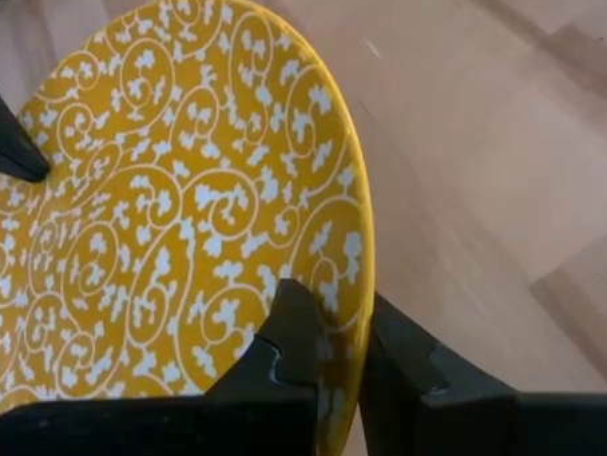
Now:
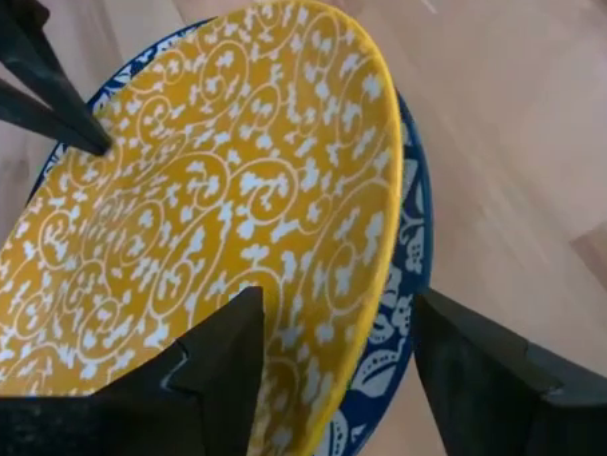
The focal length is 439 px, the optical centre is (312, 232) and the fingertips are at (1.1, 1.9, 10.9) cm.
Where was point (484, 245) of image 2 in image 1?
[443, 292]
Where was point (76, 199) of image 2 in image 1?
[7, 228]
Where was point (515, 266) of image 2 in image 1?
[473, 313]
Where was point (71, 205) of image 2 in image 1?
[2, 235]
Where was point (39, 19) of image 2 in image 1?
out of view
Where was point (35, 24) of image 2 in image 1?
out of view
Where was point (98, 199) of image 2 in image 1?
[33, 226]
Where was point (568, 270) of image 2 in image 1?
[527, 315]
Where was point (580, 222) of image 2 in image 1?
[536, 266]
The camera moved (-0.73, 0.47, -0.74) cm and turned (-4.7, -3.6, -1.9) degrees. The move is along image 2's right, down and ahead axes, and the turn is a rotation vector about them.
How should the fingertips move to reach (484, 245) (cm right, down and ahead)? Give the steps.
Match in image 1: (443, 292)
Lens distortion: small
With the camera's turn undone = (443, 292) rotated by (4.7, 3.6, 1.9) degrees = (471, 261)
Shift in y = 261 - 245 = 16 px
Pixels from centre = 261 - 232 = 29 px
Depth = (focal length * move down - pixels from centre * move ahead) / shift = (439 * 0.47 - 29 * (-0.74)) / 16 = (206.33 - (-21.46)) / 16 = 227.79 / 16 = 14.2 cm
Right of the camera = (x - centre x) * depth / focal length = (484 - 312) * 14.2 / 439 = 5.6 cm
Down from the camera = (y - centre y) * depth / focal length = (245 - 232) * 14.2 / 439 = 0.4 cm
Offset = (right, down, depth) - fingertips = (5.6, 0.4, 14.2) - (1.1, 1.9, 10.9) = (4.5, -1.5, 3.3) cm
Between the fingers? no
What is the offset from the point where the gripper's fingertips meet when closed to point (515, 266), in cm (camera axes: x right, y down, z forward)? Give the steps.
Match in image 1: (473, 313)
Lens distortion: small
With the camera's turn undone = (473, 313) rotated by (4.7, 3.6, 1.9) degrees = (501, 284)
Shift in y = 284 - 266 = 18 px
Pixels from centre = 284 - 232 = 52 px
Depth = (focal length * move down - pixels from centre * move ahead) / shift = (439 * 0.47 - 52 * (-0.74)) / 18 = (206.33 - (-38.48)) / 18 = 244.81 / 18 = 13.6 cm
Right of the camera = (x - centre x) * depth / focal length = (515 - 312) * 13.6 / 439 = 6.3 cm
Down from the camera = (y - centre y) * depth / focal length = (266 - 232) * 13.6 / 439 = 1.1 cm
Offset = (right, down, depth) - fingertips = (6.3, 1.1, 13.6) - (1.1, 1.9, 10.9) = (5.2, -0.8, 2.7) cm
Between the fingers? no
